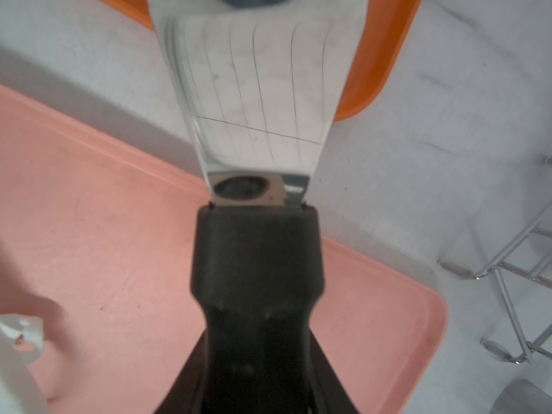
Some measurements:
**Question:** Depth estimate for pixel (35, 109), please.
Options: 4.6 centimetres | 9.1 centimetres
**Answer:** 9.1 centimetres

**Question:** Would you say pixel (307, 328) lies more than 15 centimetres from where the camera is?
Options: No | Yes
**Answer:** No

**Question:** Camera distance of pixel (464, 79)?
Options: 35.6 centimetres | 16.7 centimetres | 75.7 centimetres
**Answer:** 16.7 centimetres

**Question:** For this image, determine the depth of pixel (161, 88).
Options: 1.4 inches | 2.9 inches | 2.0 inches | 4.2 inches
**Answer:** 4.2 inches

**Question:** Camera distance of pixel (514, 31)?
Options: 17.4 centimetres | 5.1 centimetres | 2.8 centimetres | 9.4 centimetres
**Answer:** 17.4 centimetres

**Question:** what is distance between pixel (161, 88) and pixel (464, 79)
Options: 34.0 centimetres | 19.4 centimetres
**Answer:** 19.4 centimetres

